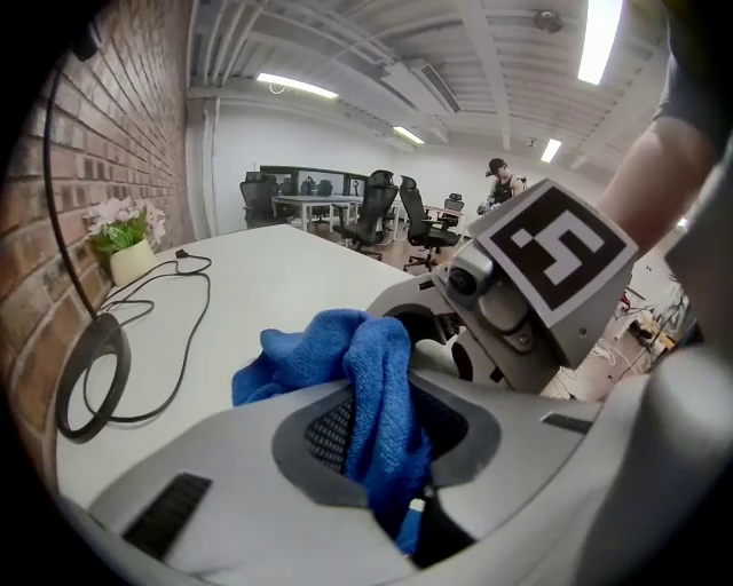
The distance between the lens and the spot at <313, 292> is 25 cm.
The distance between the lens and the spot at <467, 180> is 377 cm.
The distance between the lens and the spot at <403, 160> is 451 cm.
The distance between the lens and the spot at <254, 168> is 238 cm.
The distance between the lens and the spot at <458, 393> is 7 cm.
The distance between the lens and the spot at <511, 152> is 297 cm.
